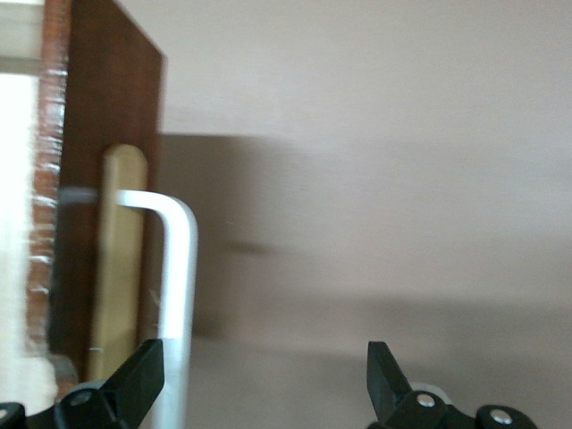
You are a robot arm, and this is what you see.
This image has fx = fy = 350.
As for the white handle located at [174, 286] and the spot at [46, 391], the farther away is the spot at [46, 391].
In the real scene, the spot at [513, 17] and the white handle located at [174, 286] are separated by 31.6 cm, point to point.
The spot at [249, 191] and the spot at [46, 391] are 18.8 cm apart.
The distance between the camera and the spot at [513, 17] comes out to 26.9 cm.
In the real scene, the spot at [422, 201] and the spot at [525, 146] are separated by 8.9 cm, point to point.
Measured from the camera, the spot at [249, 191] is 29.6 cm away.
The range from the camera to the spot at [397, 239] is 28.1 cm.
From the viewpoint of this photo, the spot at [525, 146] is 26.8 cm away.
